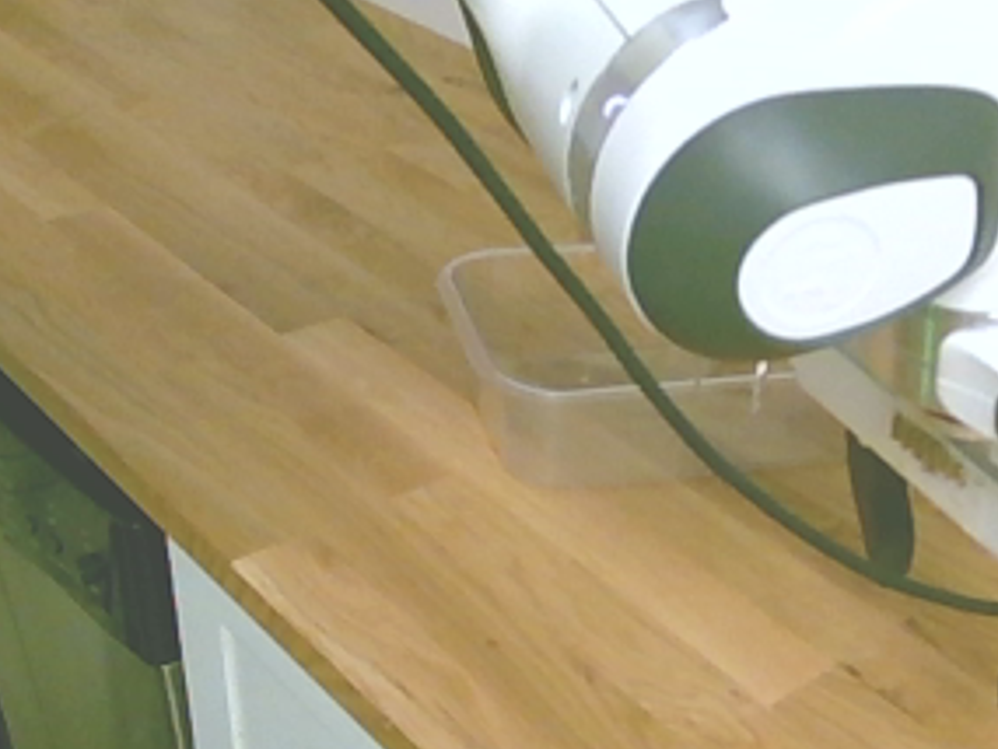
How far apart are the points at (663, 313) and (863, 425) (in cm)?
20.1
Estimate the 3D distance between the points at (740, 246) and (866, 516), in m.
0.275
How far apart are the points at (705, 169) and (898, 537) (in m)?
0.298
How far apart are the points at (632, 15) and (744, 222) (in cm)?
7.9
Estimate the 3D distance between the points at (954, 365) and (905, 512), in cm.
17.1
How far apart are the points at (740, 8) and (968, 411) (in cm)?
15.4
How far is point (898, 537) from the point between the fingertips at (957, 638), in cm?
5.3
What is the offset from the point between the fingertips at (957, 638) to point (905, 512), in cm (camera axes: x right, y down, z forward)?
-2.6, -5.6, -1.1
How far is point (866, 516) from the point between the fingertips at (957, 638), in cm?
6.9
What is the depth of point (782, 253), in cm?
35.7
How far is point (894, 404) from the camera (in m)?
0.527
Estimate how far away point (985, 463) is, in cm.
49.4
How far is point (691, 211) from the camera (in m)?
0.351
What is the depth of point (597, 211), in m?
0.382
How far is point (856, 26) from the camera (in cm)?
34.7
